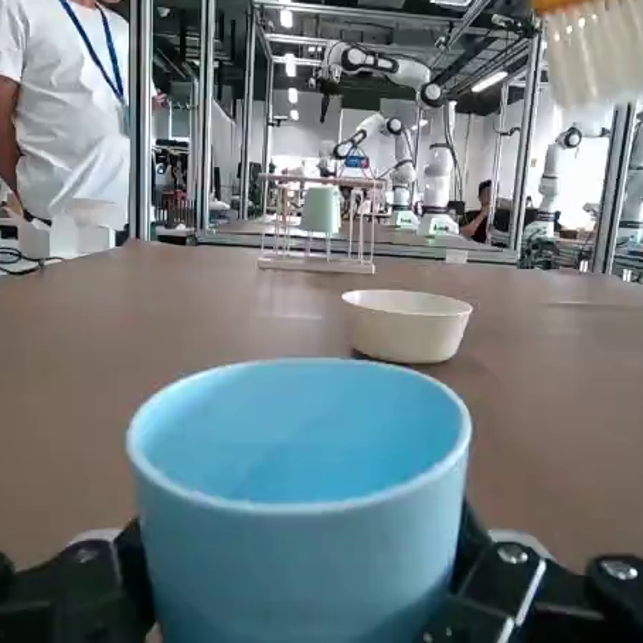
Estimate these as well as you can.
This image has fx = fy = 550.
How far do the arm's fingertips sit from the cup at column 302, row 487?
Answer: That's about 0.3 in.
